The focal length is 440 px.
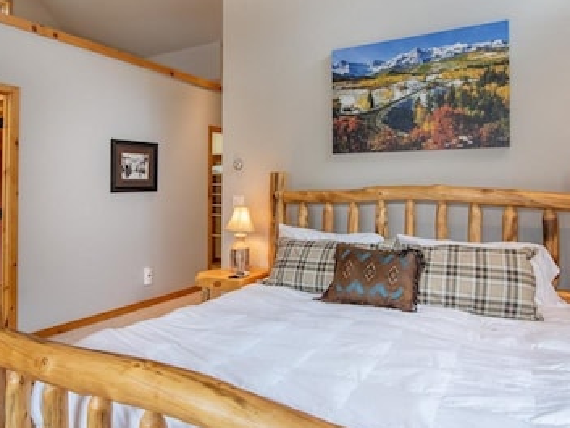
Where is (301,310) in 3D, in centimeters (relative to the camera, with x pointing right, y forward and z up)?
(8, 217, -46)

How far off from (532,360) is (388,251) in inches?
36.7

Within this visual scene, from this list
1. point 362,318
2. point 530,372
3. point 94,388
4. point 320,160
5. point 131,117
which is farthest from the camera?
point 131,117

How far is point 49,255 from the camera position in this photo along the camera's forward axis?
3.74m

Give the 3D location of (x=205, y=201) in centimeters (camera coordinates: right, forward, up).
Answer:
(-99, 541, 18)

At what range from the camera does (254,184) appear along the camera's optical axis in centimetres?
345

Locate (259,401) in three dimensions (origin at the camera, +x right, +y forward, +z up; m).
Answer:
(-0.05, 0.90, -0.37)

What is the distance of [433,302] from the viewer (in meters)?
2.26

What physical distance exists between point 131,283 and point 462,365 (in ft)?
12.1

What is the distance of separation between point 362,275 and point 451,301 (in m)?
0.44

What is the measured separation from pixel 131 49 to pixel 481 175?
490 cm

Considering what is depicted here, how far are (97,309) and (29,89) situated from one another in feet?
6.75

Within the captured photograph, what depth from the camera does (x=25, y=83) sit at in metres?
3.48

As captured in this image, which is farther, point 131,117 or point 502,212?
point 131,117

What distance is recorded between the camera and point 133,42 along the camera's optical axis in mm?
5597

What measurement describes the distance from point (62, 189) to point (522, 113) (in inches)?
141

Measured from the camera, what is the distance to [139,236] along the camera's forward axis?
15.0 feet

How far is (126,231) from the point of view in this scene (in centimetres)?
442

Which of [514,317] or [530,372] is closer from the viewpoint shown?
[530,372]

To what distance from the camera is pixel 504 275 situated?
2194 mm

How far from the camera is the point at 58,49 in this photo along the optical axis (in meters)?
3.70

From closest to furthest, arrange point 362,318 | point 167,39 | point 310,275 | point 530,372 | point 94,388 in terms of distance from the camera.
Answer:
point 94,388, point 530,372, point 362,318, point 310,275, point 167,39

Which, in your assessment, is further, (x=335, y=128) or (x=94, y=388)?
(x=335, y=128)
